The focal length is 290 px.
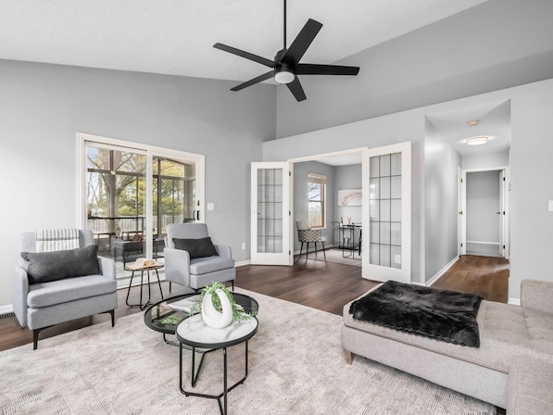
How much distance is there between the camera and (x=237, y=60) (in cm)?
444

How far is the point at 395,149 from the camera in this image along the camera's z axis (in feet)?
14.2

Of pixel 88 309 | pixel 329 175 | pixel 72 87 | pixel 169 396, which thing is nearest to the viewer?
pixel 169 396

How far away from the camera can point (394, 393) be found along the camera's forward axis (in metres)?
1.83

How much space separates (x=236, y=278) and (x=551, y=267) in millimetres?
4043

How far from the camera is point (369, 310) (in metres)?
2.04

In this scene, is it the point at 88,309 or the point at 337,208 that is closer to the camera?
the point at 88,309

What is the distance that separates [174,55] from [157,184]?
1979mm

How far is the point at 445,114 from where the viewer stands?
403 centimetres

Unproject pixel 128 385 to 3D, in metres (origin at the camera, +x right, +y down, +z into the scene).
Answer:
(-0.97, 1.17, 1.88)

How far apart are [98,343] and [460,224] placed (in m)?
7.73

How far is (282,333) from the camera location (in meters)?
2.64

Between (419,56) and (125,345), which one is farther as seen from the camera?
(419,56)

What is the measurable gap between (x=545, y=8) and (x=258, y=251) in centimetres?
556

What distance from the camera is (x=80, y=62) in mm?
3529

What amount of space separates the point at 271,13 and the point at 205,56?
4.09 feet

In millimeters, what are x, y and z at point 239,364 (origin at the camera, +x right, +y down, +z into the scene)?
(-271, 1150, 2110)

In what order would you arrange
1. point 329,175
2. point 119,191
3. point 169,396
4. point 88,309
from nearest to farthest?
1. point 169,396
2. point 88,309
3. point 119,191
4. point 329,175

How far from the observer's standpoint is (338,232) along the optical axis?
8587 mm

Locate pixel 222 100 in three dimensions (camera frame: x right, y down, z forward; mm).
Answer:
(-1027, -2049, 5439)

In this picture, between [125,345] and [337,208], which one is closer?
[125,345]

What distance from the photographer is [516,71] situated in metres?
3.83

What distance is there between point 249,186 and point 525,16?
16.0 feet
